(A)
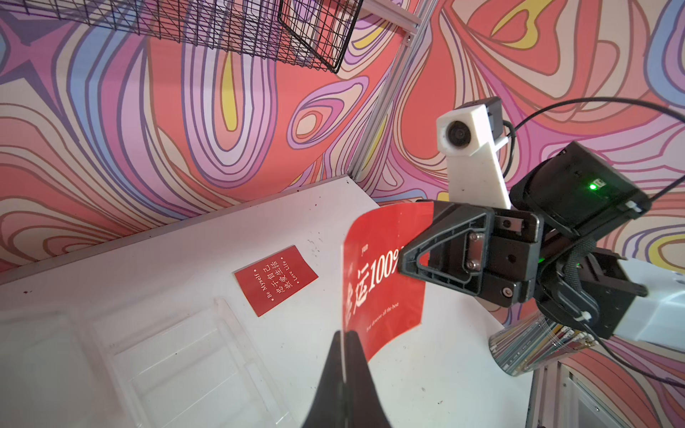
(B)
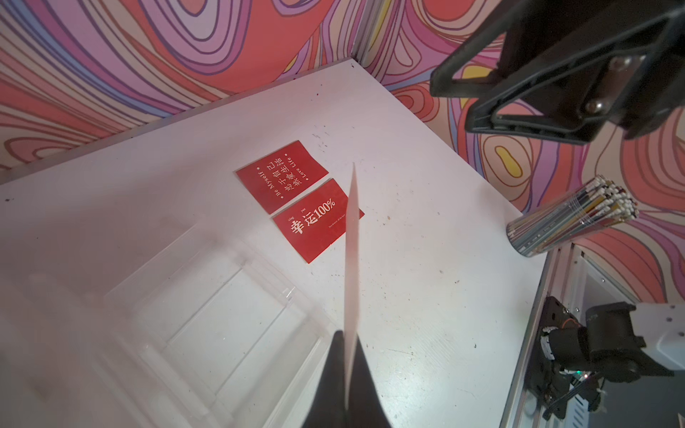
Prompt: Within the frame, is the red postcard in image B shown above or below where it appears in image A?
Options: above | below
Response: above

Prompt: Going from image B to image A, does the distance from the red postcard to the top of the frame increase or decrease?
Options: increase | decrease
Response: increase

